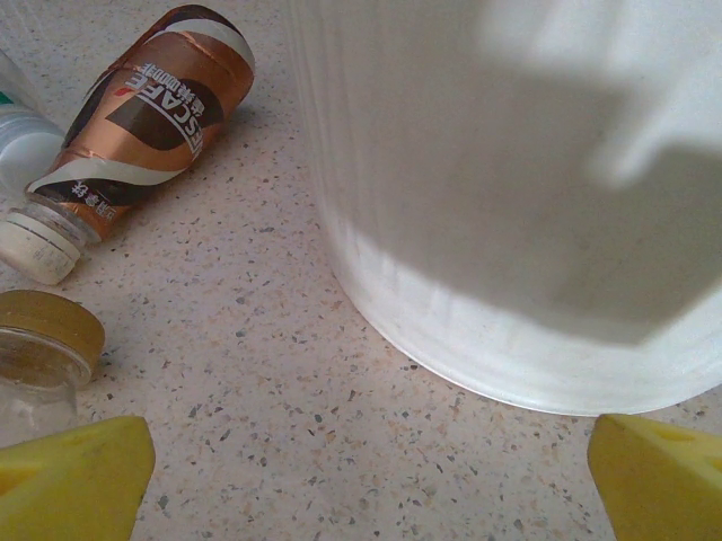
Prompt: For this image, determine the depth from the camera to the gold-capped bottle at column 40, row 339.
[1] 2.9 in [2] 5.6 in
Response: [2] 5.6 in

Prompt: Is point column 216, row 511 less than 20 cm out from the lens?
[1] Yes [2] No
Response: [1] Yes

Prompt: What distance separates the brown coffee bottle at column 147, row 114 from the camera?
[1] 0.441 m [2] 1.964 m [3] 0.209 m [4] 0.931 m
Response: [3] 0.209 m

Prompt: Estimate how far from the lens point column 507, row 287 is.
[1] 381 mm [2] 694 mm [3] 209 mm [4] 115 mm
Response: [4] 115 mm

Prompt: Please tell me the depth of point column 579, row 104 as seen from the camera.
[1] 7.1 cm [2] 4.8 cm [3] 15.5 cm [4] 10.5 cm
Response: [1] 7.1 cm

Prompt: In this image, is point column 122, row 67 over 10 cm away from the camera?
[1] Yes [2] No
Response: [1] Yes

